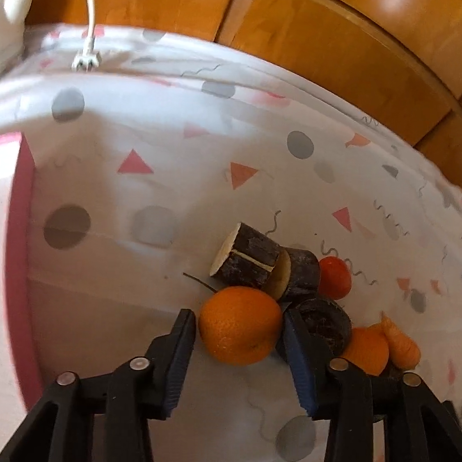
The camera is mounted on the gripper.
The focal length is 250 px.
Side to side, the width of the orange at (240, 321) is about 3.9cm.
